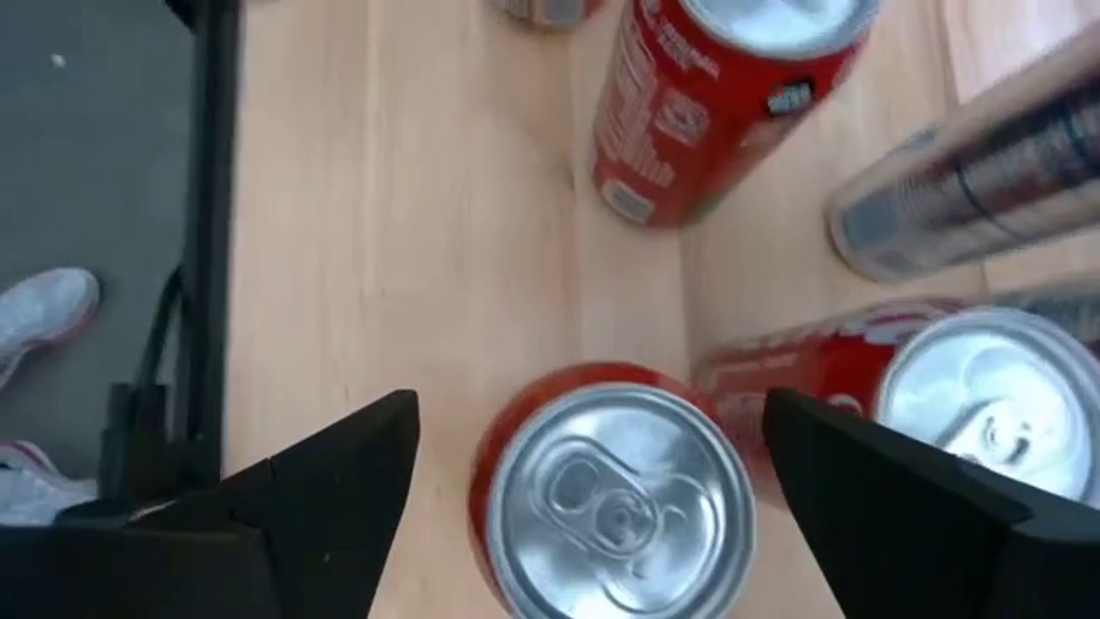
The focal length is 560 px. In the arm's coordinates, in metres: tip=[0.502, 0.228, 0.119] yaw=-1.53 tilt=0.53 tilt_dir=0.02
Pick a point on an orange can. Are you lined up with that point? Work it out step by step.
Orange can: at (611, 490)
Going straight down, the gripper lands at: (596, 407)
Offset right in the picture ≈ 0.002 m
Offset up in the picture ≈ -0.016 m
Picture right, in the arm's axes = (cos(yaw), sin(yaw)) = (cos(-1.53), sin(-1.53)) = (0.041, -0.999)
Picture up, in the arm's axes = (-sin(yaw), cos(yaw)) = (0.999, 0.041)
Move = offset right × picture right + offset up × picture up = 0.002 × (0.041, -0.999) + (-0.016) × (0.999, 0.041) = (-0.016, -0.003) m
New position = tip + move = (0.502, 0.228) + (-0.016, -0.003) = (0.486, 0.225) m
Distance to move = √((-0.016)² + (-0.003)²) = 0.016 m
Lined up (within 0.02 m)? 0.016 < 0.02, so yes
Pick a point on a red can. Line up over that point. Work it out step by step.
Red can: at (954, 396)
Going straight down, the gripper lands at: (596, 407)
Offset right in the picture ≈ 0.075 m
Offset up in the picture ≈ 0.002 m
Picture right, in the arm's axes = (cos(yaw), sin(yaw)) = (cos(-1.53), sin(-1.53)) = (0.041, -0.999)
Picture up, in the arm's axes = (-sin(yaw), cos(yaw)) = (0.999, 0.041)
Move = offset right × picture right + offset up × picture up = 0.075 × (0.041, -0.999) + 0.002 × (0.999, 0.041) = (0.005, -0.075) m
New position = tip + move = (0.502, 0.228) + (0.005, -0.075) = (0.507, 0.153) m
Distance to move = √(0.005² + (-0.075)²) = 0.075 m
Already lined up (within 0.02 m)? 0.075 ≥ 0.02, so no
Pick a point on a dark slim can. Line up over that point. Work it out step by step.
Dark slim can: at (971, 172)
Going straight down, the gripper lands at: (596, 407)
Offset right in the picture ≈ 0.123 m
Offset up in the picture ≈ 0.071 m
Picture right, in the arm's axes = (cos(yaw), sin(yaw)) = (cos(-1.53), sin(-1.53)) = (0.041, -0.999)
Picture up, in the arm's axes = (-sin(yaw), cos(yaw)) = (0.999, 0.041)
Move = offset right × picture right + offset up × picture up = 0.123 × (0.041, -0.999) + 0.071 × (0.999, 0.041) = (0.076, -0.120) m
New position = tip + move = (0.502, 0.228) + (0.076, -0.120) = (0.578, 0.108) m
Distance to move = √(0.076² + (-0.120)²) = 0.142 m
Already lined up (within 0.02 m)? 0.142 ≥ 0.02, so no
